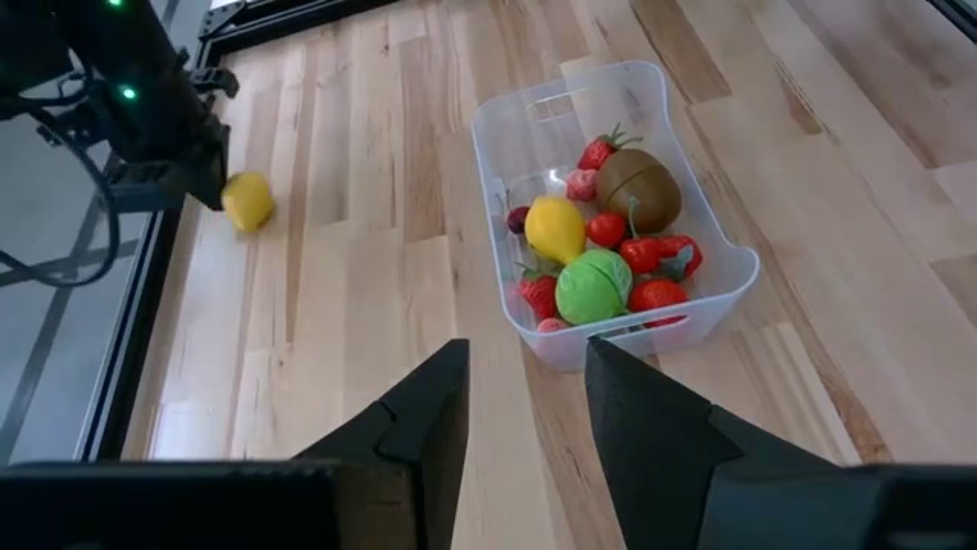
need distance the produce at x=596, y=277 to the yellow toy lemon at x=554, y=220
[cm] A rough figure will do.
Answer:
approximately 6 centimetres
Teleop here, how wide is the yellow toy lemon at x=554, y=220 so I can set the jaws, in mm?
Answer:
approximately 40 millimetres
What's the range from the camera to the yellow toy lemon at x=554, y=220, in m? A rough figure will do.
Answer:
approximately 0.34 metres
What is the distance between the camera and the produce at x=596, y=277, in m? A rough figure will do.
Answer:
approximately 0.30 metres
